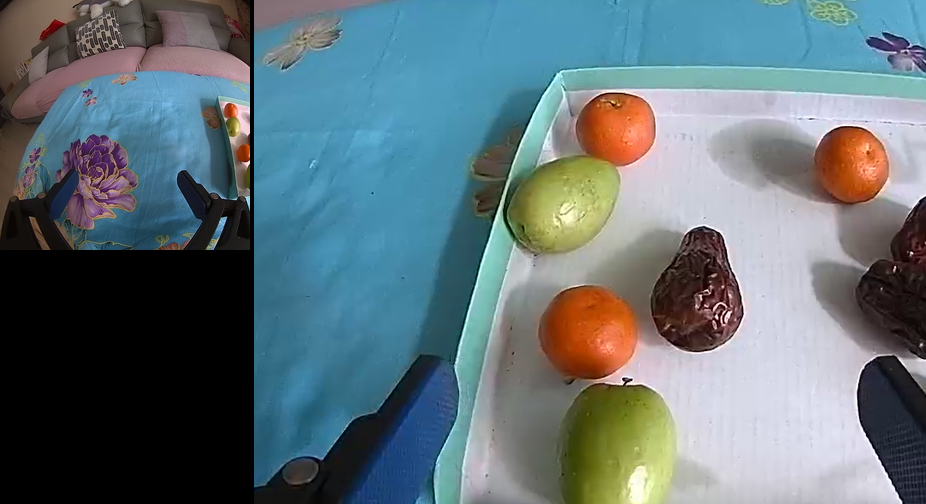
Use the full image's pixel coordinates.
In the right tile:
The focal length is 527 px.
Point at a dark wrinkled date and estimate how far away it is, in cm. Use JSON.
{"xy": [697, 291], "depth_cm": 18.0}
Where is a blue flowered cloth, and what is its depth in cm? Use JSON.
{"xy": [313, 184], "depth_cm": 27.4}
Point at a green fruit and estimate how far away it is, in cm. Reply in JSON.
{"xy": [619, 457], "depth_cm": 14.2}
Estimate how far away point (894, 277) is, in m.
0.190
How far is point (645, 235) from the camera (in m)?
0.235
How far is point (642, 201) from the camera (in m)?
0.247
